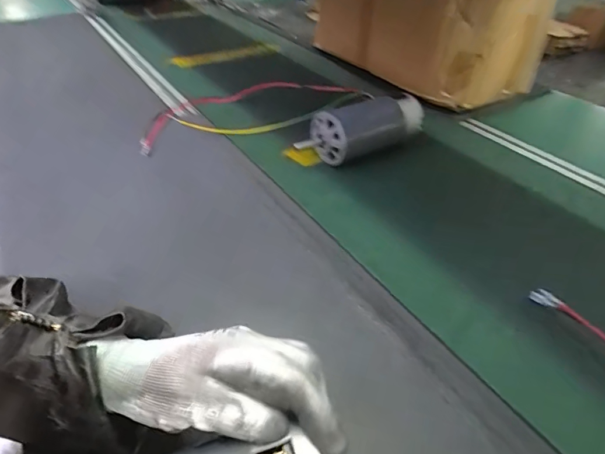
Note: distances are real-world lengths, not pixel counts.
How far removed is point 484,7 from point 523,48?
121mm

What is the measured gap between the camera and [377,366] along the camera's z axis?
1.183 ft

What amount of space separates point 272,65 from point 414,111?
506 millimetres

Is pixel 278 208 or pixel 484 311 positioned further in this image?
pixel 278 208

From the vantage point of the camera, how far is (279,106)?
0.733 meters

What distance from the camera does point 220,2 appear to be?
144.7cm

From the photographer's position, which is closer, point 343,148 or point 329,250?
point 329,250

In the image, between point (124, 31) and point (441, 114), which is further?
point (124, 31)

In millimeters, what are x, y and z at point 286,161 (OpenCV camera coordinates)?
(-26, -106, 631)

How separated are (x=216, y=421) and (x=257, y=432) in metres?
0.025

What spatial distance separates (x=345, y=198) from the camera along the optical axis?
569mm

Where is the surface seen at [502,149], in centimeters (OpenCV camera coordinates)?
(34.9, -13.6, 68.5)

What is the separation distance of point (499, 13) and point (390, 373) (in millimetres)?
648

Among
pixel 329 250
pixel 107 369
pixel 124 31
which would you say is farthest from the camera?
pixel 124 31

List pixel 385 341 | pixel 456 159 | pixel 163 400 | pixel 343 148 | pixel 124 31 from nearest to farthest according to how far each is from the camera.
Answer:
pixel 163 400, pixel 385 341, pixel 343 148, pixel 456 159, pixel 124 31

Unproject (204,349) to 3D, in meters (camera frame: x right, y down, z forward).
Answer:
(-0.057, 0.072, 0.230)

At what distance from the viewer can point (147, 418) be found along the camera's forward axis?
218 millimetres

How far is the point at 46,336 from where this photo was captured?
0.835 ft

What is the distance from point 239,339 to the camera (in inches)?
9.33

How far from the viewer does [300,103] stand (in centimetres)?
71.3

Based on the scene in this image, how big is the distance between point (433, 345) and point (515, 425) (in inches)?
3.40

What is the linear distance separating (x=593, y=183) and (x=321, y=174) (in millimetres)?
418

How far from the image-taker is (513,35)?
0.717 m
